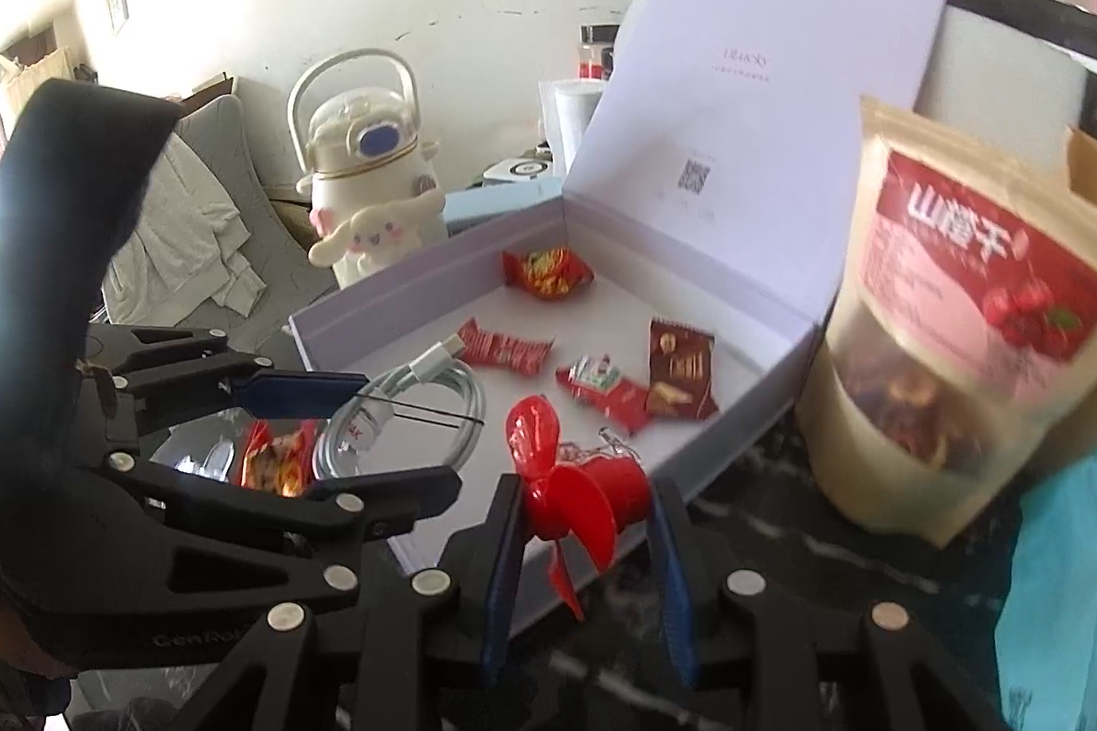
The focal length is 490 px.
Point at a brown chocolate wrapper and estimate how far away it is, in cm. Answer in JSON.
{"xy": [677, 349], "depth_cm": 29.2}
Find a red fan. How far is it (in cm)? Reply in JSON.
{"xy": [593, 497], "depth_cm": 9.9}
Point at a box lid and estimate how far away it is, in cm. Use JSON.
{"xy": [722, 141], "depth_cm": 27.1}
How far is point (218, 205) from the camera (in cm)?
71.8
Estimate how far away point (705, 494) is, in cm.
23.6
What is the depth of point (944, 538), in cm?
18.8
